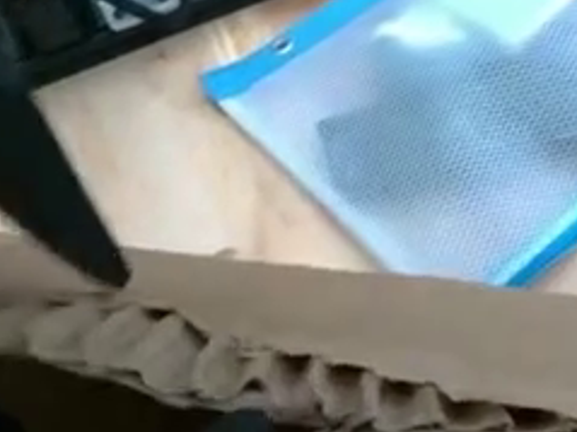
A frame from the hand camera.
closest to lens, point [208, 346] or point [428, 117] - point [208, 346]
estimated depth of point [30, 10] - 19.2 in
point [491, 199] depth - 17.5 in
